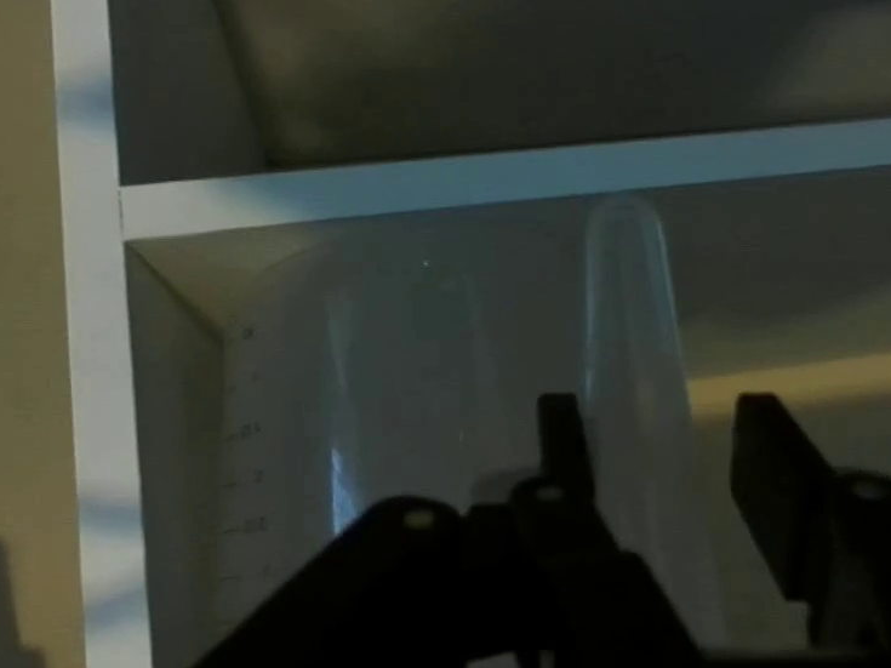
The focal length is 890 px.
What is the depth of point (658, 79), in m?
0.564
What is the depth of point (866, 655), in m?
0.096
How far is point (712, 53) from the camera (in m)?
0.541
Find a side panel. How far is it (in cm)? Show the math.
Location: (102, 377)
Edges: (67, 320), (128, 316)
Size in the image = √((128 - 67)² + (320 - 316)²) = 61 px
Physical size ≈ 1.3 cm
Distance = focal length × physical size / size in the image = 890 × 1.3 / 61 = 19.0 cm
